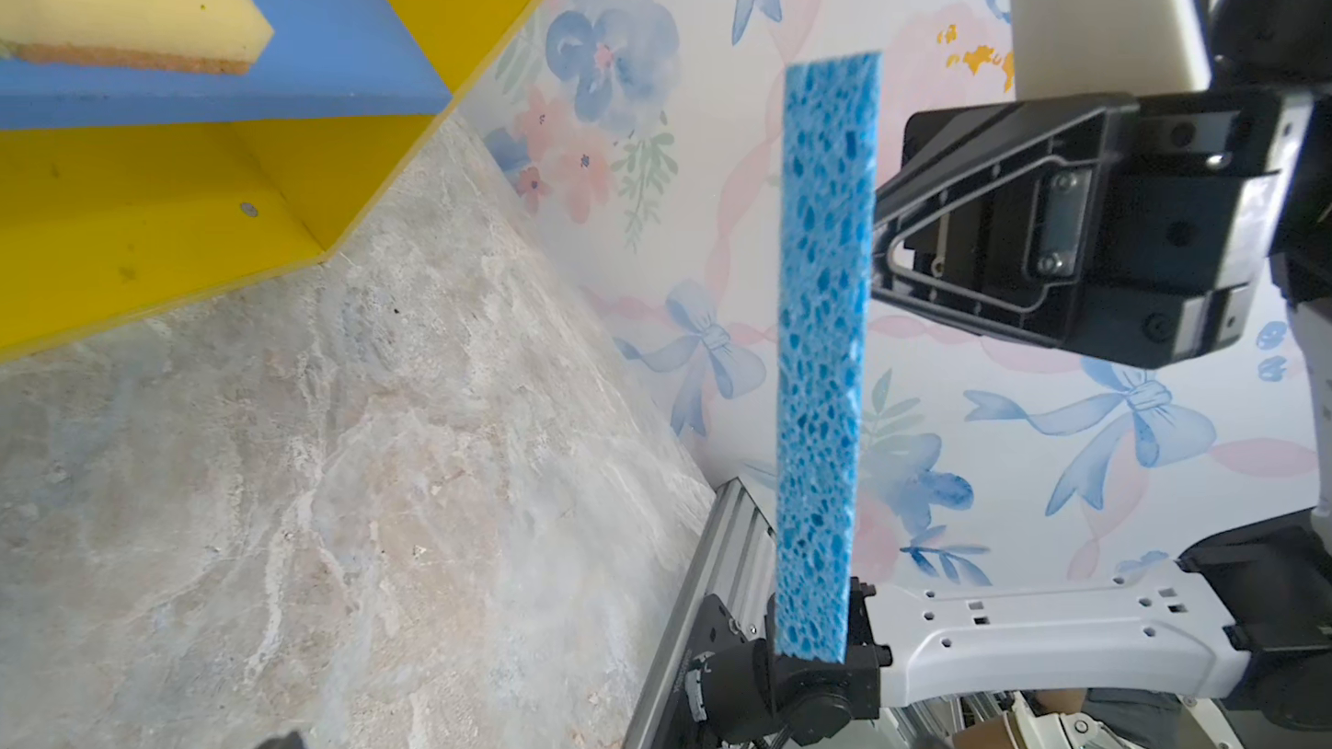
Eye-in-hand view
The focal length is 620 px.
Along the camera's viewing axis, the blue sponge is eleven centimetres out.
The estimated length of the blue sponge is twelve centimetres.
